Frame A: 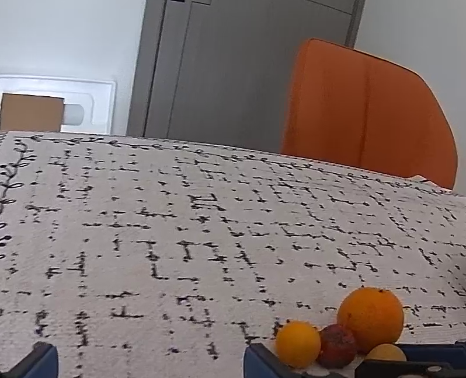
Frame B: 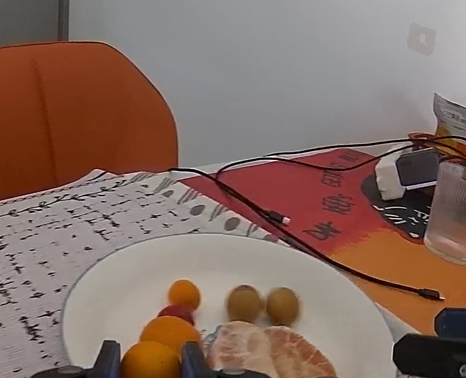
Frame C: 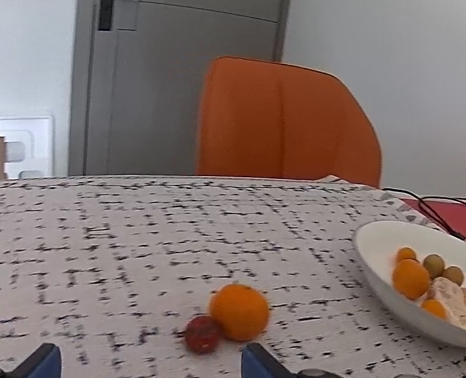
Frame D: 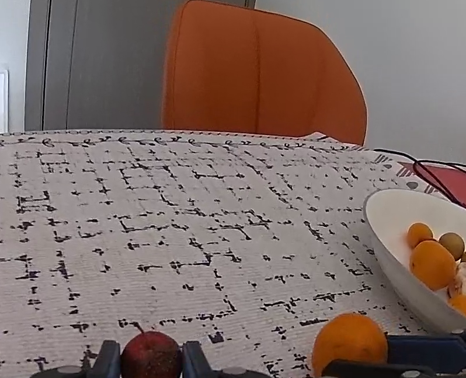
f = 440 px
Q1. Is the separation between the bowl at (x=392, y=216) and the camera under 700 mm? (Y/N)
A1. Y

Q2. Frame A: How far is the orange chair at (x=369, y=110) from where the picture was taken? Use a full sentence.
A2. Looking through the camera, the orange chair at (x=369, y=110) is about 895 mm away.

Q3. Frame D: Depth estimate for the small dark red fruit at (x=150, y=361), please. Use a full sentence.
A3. The small dark red fruit at (x=150, y=361) appears at a camera distance of 127 mm.

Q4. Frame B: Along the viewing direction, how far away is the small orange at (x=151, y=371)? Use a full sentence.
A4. Relative to the camera, the small orange at (x=151, y=371) sits at a depth of 121 mm.

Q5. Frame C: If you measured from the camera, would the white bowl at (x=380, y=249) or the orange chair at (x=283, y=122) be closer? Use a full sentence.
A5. In the depth comparison of the white bowl at (x=380, y=249) and the orange chair at (x=283, y=122), the closer one is the white bowl.

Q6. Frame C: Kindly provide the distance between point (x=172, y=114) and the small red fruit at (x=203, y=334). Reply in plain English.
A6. Straight-line distance, point (x=172, y=114) to the small red fruit at (x=203, y=334): 1598 mm.

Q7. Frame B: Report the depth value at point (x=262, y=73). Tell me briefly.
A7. The z-distance from the camera to point (x=262, y=73) is 1040 mm.

